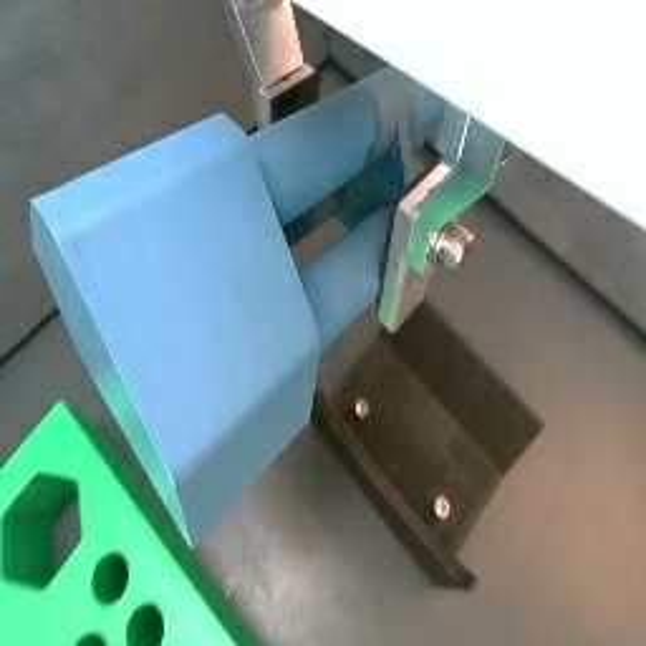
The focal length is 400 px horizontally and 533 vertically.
farther one between the spot at pixel (193,39) and the spot at pixel (293,377): the spot at pixel (193,39)
depth of the spot at pixel (200,213): 88 mm
depth reading for the spot at pixel (606,266): 318 mm
measured distance the spot at pixel (293,377) to the spot at pixel (200,213): 36 mm
the spot at pixel (150,137) depth estimate: 351 mm
camera-to-spot at pixel (402,309) distance: 135 mm
estimated 3D distance, the spot at pixel (402,309) to the spot at pixel (606,266): 278 mm
